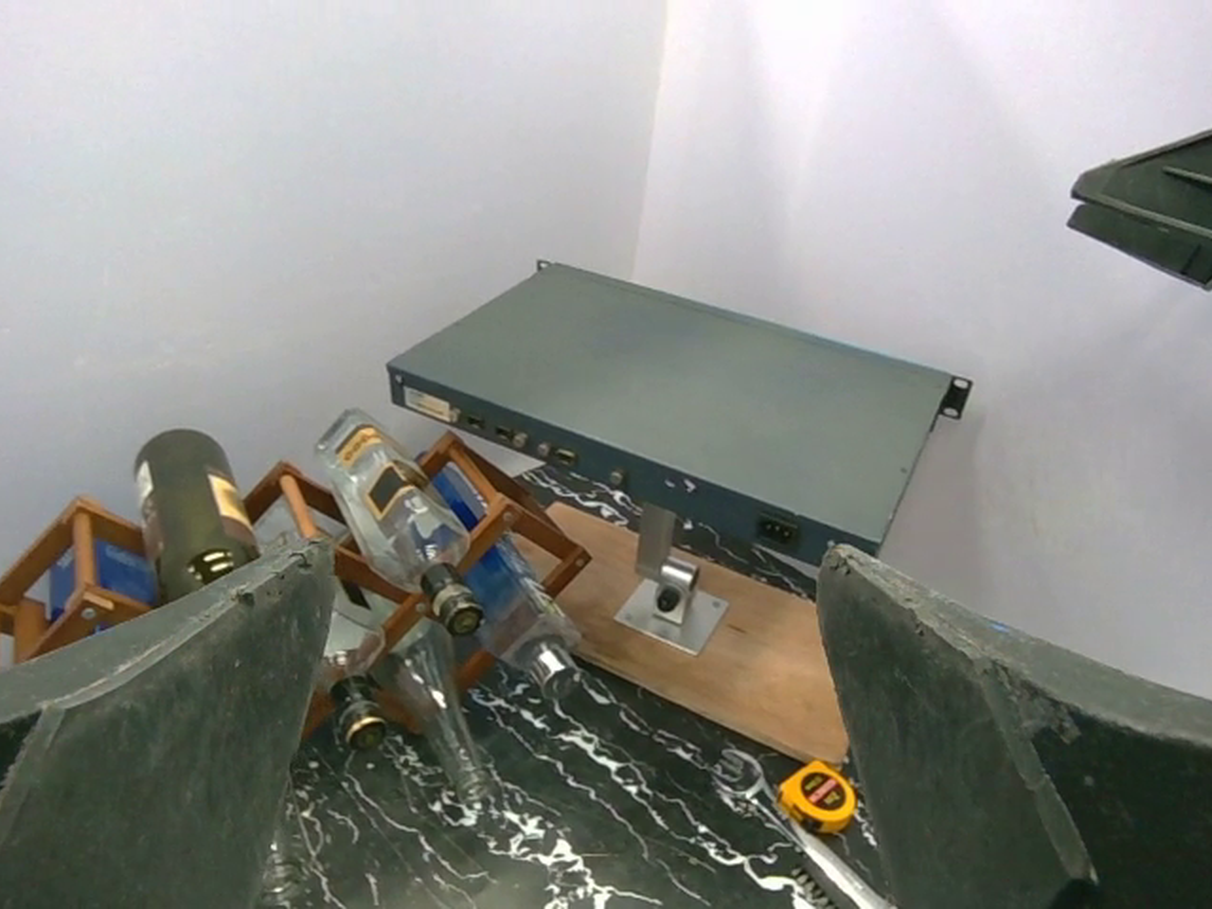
Q1. If this picture were projected onto a screen, which side would the bottle at <408, 531> be on for the audience in front: left or right?
(A) right
(B) left
A1. (B) left

Q2. Moving the bottle at <408, 531> the least distance sideways to touch a side border, which border, right or left, would it touch?
(A) right
(B) left
A2. (B) left

